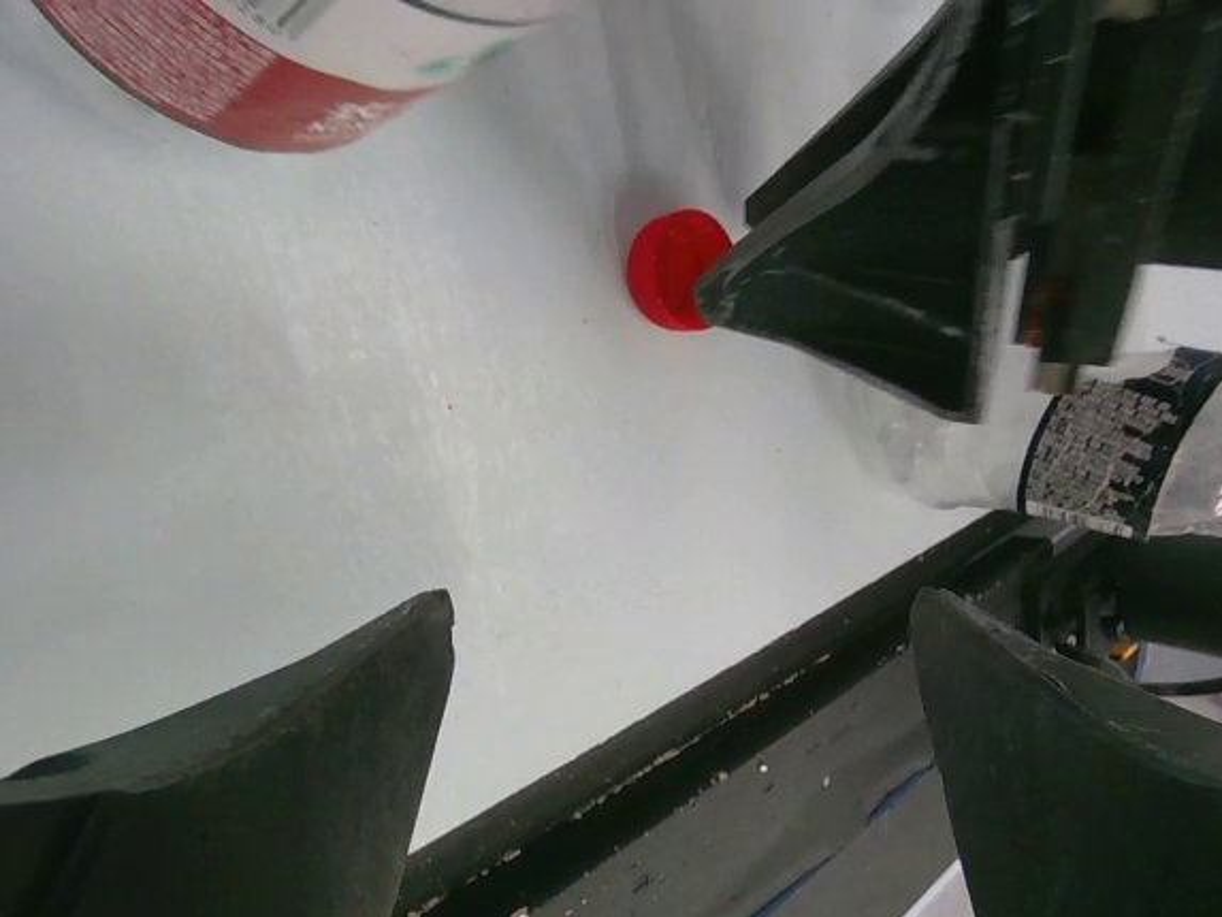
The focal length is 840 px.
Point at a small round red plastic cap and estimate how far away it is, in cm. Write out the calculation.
Position in the image: (685, 244)
Edges: (658, 324), (691, 209)
Apparent span = sqrt((691 - 658)^2 + (324 - 209)^2) = 120 px
Physical span: about 3.3 cm
Depth = focal length * physical span / apparent span = 840 * 3.3 / 120 = 23.1 cm
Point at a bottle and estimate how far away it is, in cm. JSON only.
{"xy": [1182, 438], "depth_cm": 23.0}
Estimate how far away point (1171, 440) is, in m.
0.231
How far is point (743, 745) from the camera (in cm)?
28.1
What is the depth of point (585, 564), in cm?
22.8
